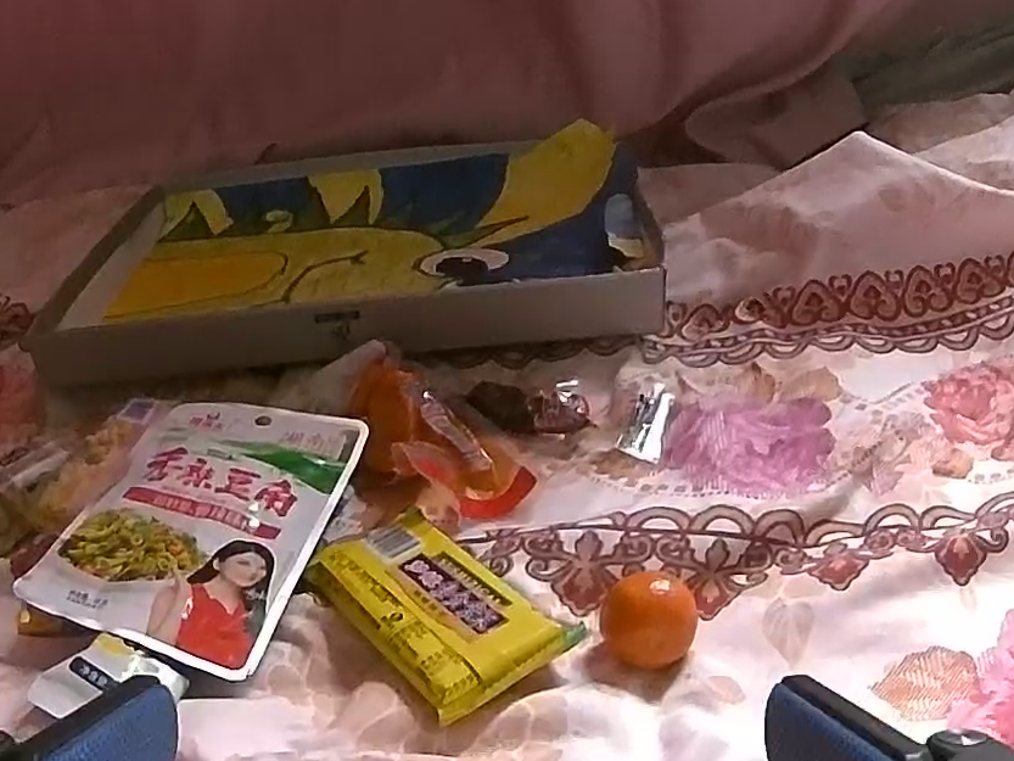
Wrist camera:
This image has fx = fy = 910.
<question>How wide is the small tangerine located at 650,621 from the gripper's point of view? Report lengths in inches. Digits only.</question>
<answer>1.4</answer>
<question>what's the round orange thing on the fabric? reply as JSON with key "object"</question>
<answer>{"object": "tangerine"}</answer>
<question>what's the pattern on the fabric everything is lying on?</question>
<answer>It has printed flowers and dark red scalloped, lace-like bands on a pale pink background.</answer>
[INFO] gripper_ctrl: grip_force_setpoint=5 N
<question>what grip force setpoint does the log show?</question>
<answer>The log shows a grip force setpoint of 5 N.</answer>
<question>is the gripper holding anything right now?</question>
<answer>no, nothing between the jaws</answer>
